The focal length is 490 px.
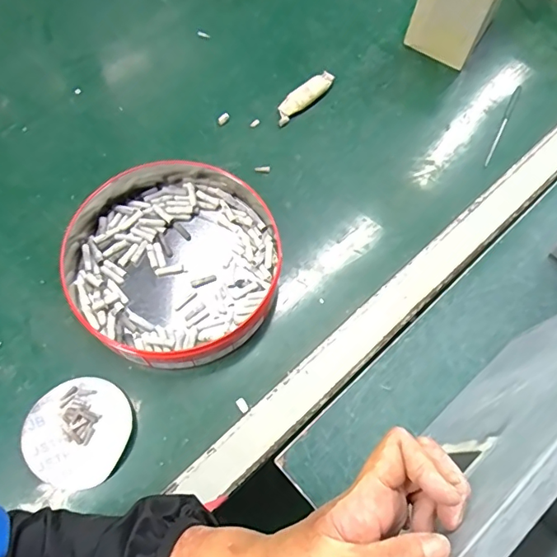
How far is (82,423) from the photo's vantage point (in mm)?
553

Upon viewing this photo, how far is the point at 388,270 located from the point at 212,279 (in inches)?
8.79

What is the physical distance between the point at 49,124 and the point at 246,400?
0.506 m

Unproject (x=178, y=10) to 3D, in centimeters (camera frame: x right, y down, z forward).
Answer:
(-16.0, -42.9, 78.3)

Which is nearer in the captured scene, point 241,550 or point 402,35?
point 241,550

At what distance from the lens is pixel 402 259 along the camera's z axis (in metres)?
0.626

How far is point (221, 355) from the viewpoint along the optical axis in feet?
1.909

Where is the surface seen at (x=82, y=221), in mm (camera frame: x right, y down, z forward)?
(-257, -75, 643)

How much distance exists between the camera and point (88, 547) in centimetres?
29.1

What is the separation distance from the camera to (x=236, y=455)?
53.8 centimetres

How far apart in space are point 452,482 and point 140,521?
0.592 ft

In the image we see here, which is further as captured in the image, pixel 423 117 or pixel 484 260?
pixel 423 117

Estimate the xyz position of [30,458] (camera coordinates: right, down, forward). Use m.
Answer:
(-0.269, 0.196, 0.532)

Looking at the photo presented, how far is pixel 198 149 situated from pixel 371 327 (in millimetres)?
345

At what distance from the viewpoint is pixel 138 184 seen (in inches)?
26.01

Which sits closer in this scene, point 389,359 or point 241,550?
point 241,550

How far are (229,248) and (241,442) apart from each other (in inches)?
9.32

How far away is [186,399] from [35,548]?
0.929 feet

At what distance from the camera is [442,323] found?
0.596m

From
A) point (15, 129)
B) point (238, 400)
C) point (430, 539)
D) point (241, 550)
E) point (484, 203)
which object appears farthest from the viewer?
point (15, 129)

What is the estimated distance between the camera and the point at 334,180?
67.9 centimetres

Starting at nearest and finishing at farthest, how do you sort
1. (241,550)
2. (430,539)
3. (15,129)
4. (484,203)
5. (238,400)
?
(430,539)
(241,550)
(238,400)
(484,203)
(15,129)

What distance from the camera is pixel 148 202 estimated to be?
2.149ft
